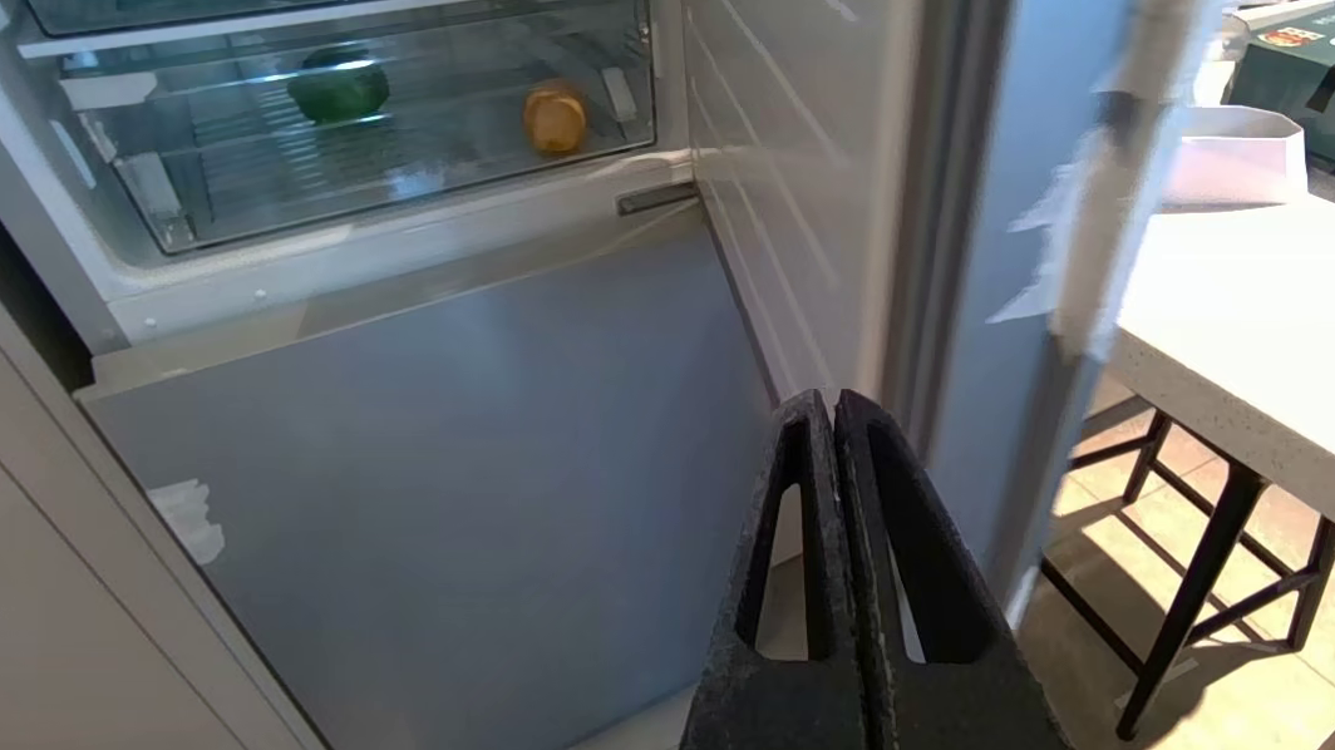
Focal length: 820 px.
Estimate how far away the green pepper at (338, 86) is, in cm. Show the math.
Actual size ≈ 7.0 cm
Edge pixels: (308, 117), (368, 58)
Size in pixels = √((368 − 308)² + (117 − 58)²) = 84 px
Depth = focal length × actual size ÷ size in pixels = 820 × 7.0 ÷ 84 = 68.3 cm
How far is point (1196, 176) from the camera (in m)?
0.690
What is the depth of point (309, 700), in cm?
91.7
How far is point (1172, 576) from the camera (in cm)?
151.8
